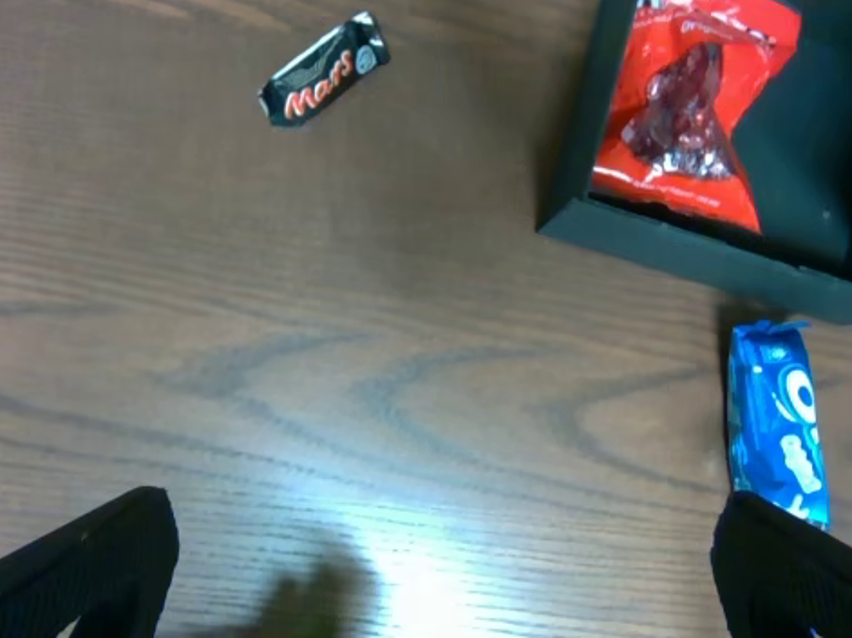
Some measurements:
Prompt: Vertically, in the gripper's view, how far is the red snack packet at column 711, row 47 from the jaws' center line?
(1) 6.2 centimetres down
(2) 6.2 centimetres up
Response: 2

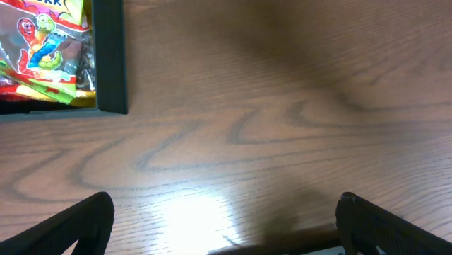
Prompt: Vertically, in the gripper's view, how far is the Haribo bag at column 44, row 28 from the jaws' center line?
(1) 6.5 centimetres down
(2) 6.5 centimetres up
Response: 2

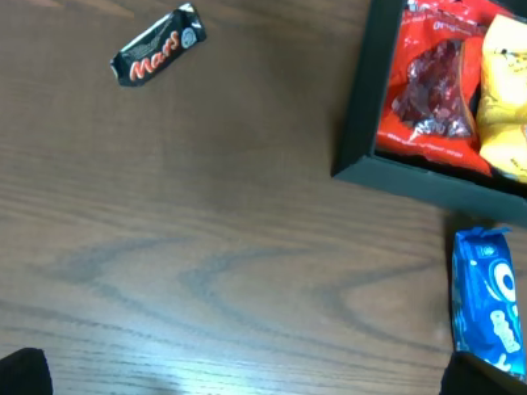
Prompt: Vertically, in the gripper's view, how far is the small sweet at column 174, row 36 from the jaws' center line?
(1) 5.6 centimetres up
(2) 5.6 centimetres down
Response: 1

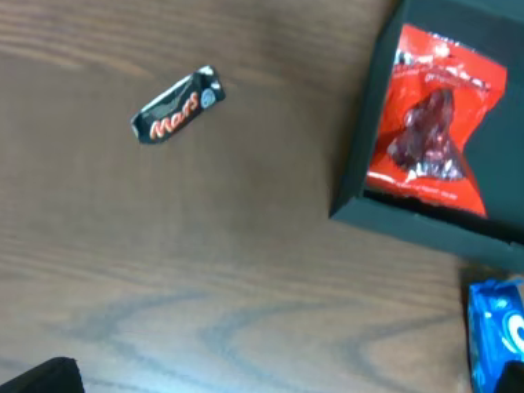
Prompt: Vertically, in the gripper's view, how far is the red snack packet at column 448, row 82 from the jaws' center line?
Response: 1.6 centimetres up

